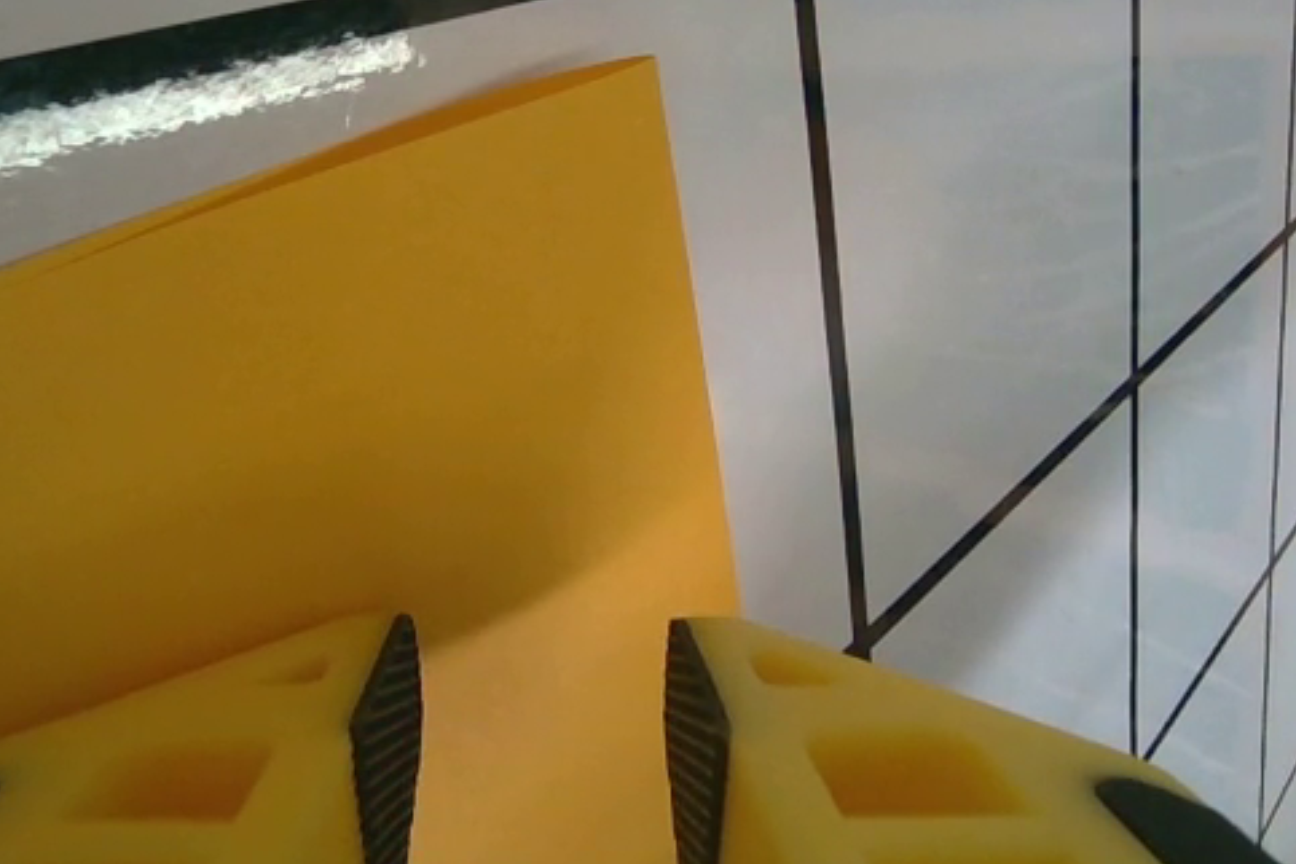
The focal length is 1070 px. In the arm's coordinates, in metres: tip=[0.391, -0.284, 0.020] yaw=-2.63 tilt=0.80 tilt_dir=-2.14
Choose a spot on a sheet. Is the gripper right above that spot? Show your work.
Sheet: at (266, 403)
Spot straight below the gripper: (479, 631)
Error right in the image ≈ -0.021 m
Error up in the image ≈ 0.026 m
Image right, in the arm's axes = (cos(yaw), sin(yaw)) = (cos(-2.63), sin(-2.63)) = (-0.872, -0.490)
Image up, in the arm's axes = (-sin(yaw), cos(yaw)) = (0.490, -0.872)
Move = error right × image right + error up × image up = -0.021 × (-0.872, -0.490) + 0.026 × (0.490, -0.872) = (0.031, -0.012) m
New position = tip + move = (0.391, -0.284) + (0.031, -0.012) = (0.422, -0.296) m
Length of the move = √(0.031² + (-0.012)²) = 0.033 m
Lined up (within 0.02 m)? 0.033 ≥ 0.02, so no
